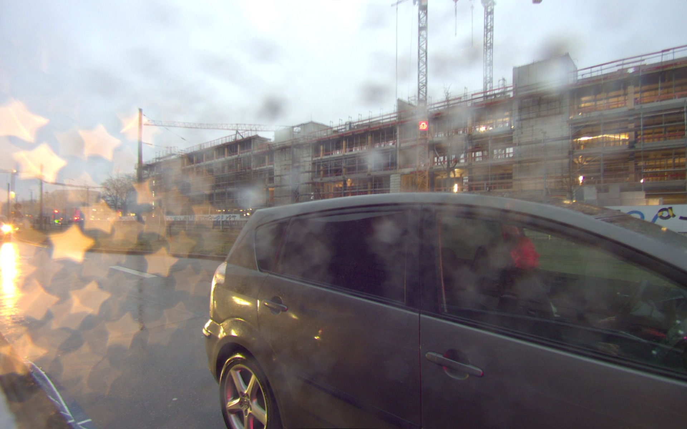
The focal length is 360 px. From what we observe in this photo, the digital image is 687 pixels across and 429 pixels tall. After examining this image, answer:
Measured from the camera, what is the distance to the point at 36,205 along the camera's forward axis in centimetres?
5727

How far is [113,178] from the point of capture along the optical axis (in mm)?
29491

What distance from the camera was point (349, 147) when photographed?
60965mm

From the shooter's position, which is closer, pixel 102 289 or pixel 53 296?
pixel 53 296

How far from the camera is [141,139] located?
27.3 metres

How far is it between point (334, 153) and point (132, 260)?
5122 centimetres

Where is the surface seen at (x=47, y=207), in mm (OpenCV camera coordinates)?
(-41010, -865, 50313)

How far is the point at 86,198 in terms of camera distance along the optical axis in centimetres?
3717

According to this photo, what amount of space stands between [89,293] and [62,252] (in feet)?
36.6

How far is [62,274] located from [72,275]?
68cm

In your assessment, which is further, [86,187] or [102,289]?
[86,187]

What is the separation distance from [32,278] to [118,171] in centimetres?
2452

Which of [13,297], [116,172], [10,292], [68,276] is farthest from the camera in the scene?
[116,172]

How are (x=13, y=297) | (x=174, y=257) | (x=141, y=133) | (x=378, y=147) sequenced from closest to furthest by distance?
1. (x=13, y=297)
2. (x=174, y=257)
3. (x=141, y=133)
4. (x=378, y=147)

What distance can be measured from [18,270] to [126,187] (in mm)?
22262

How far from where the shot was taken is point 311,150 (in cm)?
6599

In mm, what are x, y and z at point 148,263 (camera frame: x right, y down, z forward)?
(-6189, 1587, 11635)

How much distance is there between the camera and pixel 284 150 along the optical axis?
70.8 meters

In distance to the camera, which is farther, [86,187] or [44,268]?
[86,187]

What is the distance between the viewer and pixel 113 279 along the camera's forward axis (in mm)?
8731

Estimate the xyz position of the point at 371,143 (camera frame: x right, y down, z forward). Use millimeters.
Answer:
(5304, -10779, 57068)

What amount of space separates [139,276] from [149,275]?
0.81 feet

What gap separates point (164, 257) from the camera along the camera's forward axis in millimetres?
13204
